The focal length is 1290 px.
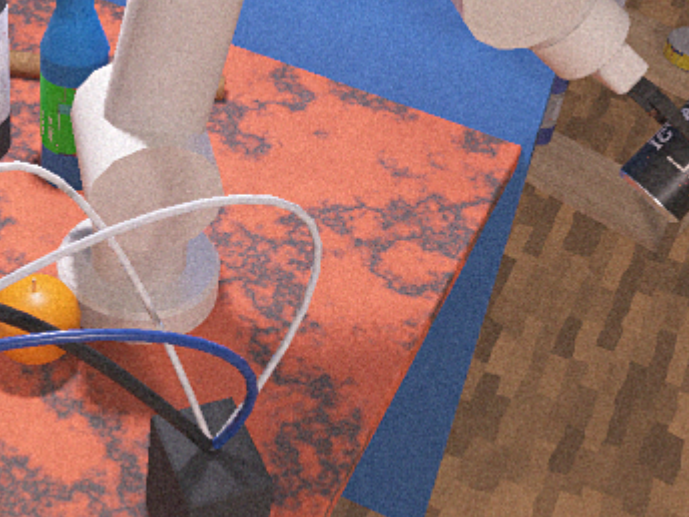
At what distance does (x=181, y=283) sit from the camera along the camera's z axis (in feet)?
3.412

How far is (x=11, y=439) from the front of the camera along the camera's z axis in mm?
945

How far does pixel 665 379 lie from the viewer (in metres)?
1.995

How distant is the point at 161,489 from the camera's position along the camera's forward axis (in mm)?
872

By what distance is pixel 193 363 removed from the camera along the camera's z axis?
102.6 centimetres

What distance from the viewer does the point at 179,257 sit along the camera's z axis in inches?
40.46

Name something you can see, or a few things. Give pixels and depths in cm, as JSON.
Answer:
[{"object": "can", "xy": [681, 163], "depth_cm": 110.8}]

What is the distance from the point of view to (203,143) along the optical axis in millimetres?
945

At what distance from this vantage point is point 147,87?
0.897 m
